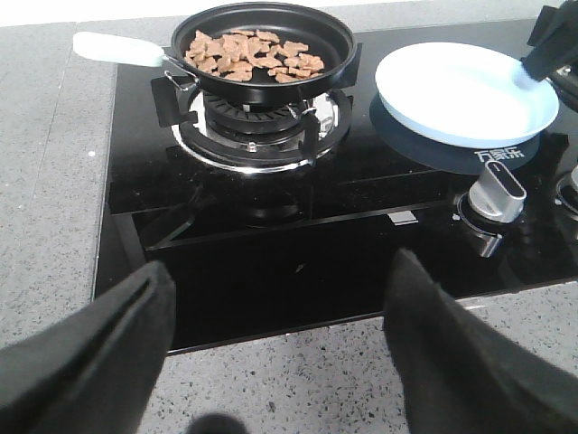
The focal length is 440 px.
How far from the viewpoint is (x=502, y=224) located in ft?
1.181

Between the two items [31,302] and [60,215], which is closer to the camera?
[31,302]

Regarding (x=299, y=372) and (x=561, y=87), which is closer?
(x=299, y=372)

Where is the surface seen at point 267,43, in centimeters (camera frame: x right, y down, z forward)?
(-2.1, -14.8, 43.1)

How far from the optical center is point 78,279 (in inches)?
12.81

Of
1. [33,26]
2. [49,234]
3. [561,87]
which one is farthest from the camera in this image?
[33,26]

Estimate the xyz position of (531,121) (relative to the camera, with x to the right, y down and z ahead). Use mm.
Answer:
(240, -75, 444)

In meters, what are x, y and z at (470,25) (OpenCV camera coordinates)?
(0.258, -0.245, 0.640)

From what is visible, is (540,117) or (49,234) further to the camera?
(540,117)

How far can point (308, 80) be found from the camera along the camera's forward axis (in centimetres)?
35.4

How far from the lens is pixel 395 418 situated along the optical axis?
261 millimetres

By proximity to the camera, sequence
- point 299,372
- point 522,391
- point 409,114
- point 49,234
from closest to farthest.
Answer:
point 522,391 → point 299,372 → point 49,234 → point 409,114

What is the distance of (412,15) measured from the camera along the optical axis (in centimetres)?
66.7

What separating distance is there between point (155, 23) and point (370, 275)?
0.496m

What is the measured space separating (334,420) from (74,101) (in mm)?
419

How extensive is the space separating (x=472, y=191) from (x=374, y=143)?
0.110 m

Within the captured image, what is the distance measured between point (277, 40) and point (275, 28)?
0.026 m

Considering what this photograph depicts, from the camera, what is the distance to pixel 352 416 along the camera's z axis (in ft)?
0.859

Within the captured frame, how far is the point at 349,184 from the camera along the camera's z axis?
0.396 metres

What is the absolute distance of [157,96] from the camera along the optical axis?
0.398 metres

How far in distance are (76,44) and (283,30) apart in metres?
0.209

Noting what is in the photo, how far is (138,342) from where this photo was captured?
0.296ft

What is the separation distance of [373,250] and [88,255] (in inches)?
8.61
